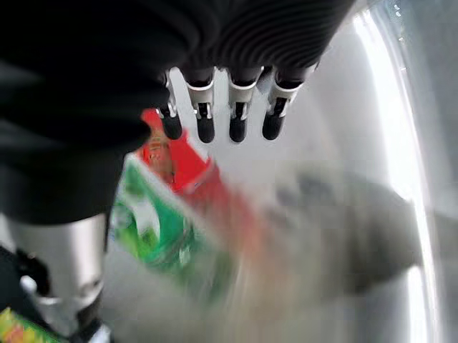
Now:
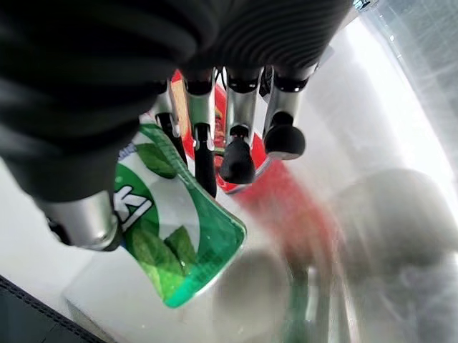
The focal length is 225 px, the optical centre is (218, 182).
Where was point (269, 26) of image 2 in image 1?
on the gripper
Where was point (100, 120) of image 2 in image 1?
on the gripper
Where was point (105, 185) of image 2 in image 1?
on the gripper
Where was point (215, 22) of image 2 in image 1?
on the gripper
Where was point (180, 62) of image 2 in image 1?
on the gripper
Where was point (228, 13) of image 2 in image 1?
on the gripper
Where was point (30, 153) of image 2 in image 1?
on the gripper
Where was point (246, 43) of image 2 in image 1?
on the gripper
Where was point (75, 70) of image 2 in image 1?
on the gripper
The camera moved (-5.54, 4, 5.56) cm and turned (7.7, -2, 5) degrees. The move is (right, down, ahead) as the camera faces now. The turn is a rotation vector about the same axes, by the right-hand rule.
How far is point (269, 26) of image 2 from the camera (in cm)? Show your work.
Match in image 1: it moves with the camera, so can't triangulate
Depth by eye ≈ 6.4 cm
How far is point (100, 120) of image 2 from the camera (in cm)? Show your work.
Match in image 1: it moves with the camera, so can't triangulate
Depth by eye ≈ 5.0 cm
